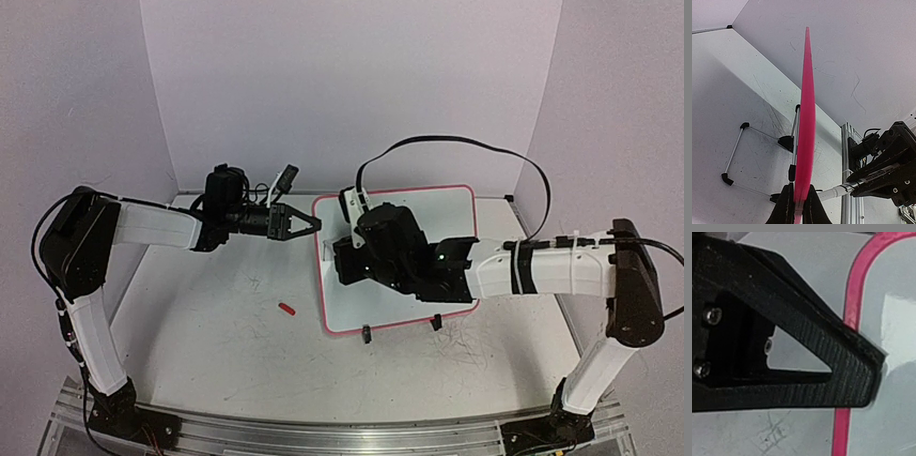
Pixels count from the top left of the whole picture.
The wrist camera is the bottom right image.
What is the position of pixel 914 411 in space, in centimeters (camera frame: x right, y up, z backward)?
(3.6, -2.2, -12.1)

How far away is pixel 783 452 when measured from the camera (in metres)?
0.360

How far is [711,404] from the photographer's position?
0.140 m

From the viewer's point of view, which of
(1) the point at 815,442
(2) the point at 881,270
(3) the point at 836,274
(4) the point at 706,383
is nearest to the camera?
(2) the point at 881,270

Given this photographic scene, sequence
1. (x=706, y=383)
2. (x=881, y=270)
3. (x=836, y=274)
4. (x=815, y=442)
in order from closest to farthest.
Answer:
(x=881, y=270)
(x=706, y=383)
(x=815, y=442)
(x=836, y=274)

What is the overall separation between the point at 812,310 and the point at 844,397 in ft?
0.104

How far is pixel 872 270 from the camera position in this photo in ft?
0.399

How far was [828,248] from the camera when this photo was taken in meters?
0.607

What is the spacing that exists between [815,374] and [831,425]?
240 millimetres

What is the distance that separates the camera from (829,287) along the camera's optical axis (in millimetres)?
527

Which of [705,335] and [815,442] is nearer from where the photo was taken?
[705,335]

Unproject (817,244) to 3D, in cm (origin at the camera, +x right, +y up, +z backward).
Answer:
(2.0, 16.4, -62.2)

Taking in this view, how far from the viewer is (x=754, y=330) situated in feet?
0.524

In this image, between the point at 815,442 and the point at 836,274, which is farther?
the point at 836,274

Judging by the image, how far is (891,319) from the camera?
0.121 meters

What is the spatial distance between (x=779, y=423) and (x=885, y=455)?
0.874 feet

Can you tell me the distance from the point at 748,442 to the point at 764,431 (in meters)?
0.019

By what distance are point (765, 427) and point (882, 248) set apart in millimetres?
298

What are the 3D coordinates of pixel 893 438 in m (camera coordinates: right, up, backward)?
(0.030, -0.033, -0.126)

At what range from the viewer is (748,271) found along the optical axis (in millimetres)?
129

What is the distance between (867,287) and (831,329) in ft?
0.061

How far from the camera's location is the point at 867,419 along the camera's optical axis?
12.9 centimetres
